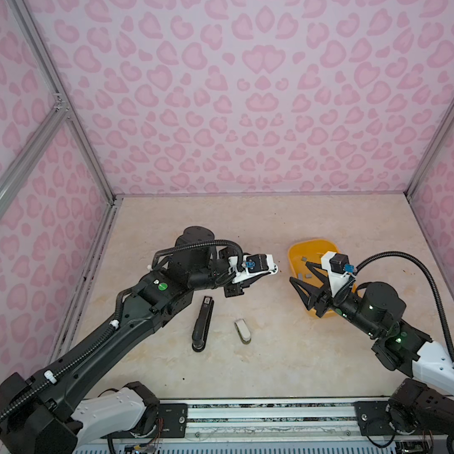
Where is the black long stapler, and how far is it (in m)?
(202, 322), 0.868 m
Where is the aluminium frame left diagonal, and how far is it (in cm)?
(60, 111), 91.5 cm
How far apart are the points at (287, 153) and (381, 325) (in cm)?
69.9
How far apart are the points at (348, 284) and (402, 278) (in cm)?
50.5
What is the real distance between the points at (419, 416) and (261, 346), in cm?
39.0
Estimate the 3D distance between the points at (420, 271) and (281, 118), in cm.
65.1
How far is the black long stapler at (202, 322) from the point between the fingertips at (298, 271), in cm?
32.0
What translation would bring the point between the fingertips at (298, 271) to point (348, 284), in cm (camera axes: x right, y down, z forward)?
7.6, 0.7, -12.5
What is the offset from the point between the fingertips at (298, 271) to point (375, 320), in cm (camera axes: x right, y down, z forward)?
12.0, 7.0, -14.5
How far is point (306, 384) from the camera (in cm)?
80.6
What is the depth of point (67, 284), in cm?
99.8
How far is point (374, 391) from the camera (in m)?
0.792
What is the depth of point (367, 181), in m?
1.230
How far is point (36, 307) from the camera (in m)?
0.853
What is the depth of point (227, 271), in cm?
61.7
